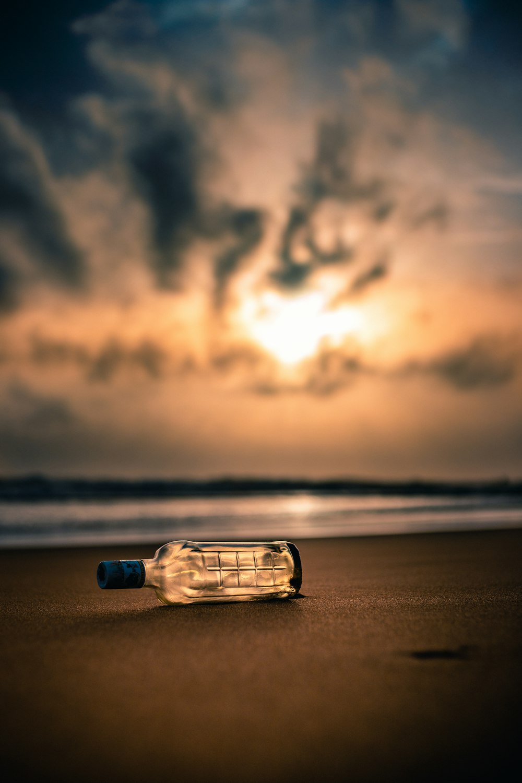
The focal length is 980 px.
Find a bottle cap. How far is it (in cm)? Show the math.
Location: (120, 574)
Edges: (96, 576), (144, 572)
Apparent size = √((144 − 96)² + (576 − 572)²) = 48 px
Physical size ≈ 4.1 cm
Distance from the camera = focal length × physical size / apparent size = 980 × 4.1 / 48 = 83.7 cm
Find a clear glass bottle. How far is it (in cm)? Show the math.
Location: (211, 572)
Edges: (96, 574), (299, 569)
Apparent size = √((299 − 96)² + (574 − 569)²) = 203 px
Physical size ≈ 19.1 cm
Distance from the camera = focal length × physical size / apparent size = 980 × 19.1 / 203 = 92.2 cm
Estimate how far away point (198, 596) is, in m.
0.921
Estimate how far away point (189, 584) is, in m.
0.918
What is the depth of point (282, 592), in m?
0.948
